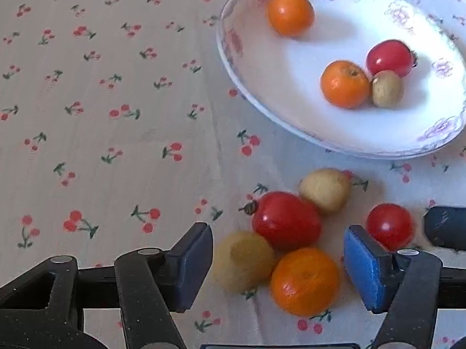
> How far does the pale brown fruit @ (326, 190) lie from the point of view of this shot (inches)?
8.5 inches
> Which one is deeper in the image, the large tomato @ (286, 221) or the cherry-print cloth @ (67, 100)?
the cherry-print cloth
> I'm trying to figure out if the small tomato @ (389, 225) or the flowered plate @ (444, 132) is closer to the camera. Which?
the small tomato
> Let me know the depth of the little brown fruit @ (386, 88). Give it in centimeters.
26.0 centimeters
